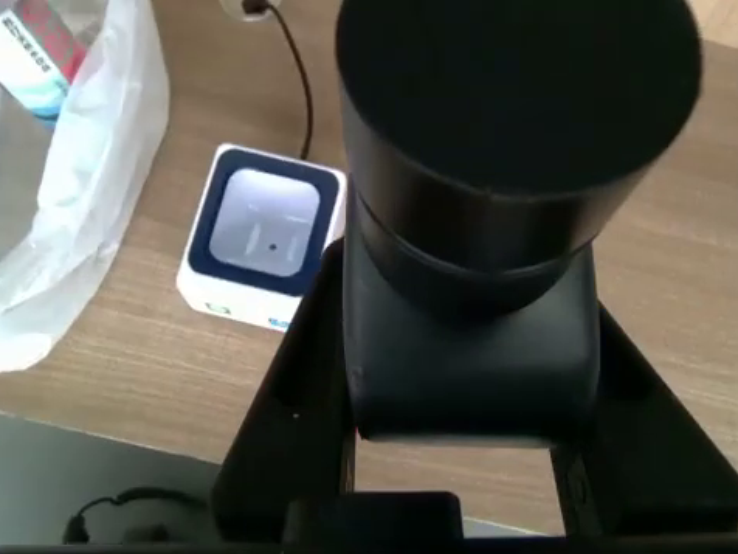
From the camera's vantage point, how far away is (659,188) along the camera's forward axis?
1.462 feet

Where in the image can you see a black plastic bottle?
(476, 231)

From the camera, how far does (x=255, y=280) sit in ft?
1.171

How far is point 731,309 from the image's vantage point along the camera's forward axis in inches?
16.63

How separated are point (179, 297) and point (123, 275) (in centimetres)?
4.4

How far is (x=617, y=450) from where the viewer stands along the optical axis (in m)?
0.076

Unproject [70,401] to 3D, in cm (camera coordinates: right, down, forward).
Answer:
(-20.9, 8.7, 36.2)

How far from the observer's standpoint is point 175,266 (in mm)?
392

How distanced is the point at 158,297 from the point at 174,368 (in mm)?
55

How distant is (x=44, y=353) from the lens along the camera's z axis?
36.6cm

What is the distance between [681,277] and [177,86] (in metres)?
0.462

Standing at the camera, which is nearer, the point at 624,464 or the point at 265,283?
the point at 624,464

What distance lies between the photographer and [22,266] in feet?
1.048

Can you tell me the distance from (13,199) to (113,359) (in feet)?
0.506

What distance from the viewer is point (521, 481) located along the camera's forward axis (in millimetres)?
370

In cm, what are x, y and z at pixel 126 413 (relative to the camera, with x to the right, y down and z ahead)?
(-17.1, 9.6, 36.4)
